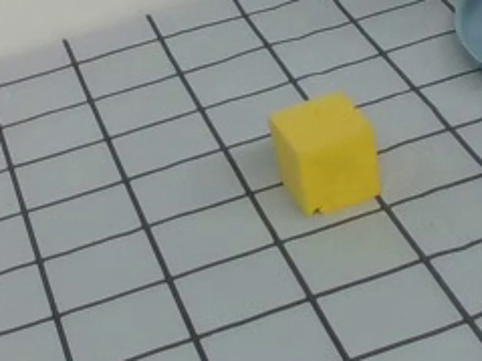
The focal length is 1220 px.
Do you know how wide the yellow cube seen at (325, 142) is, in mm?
46

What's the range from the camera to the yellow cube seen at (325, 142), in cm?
52.1

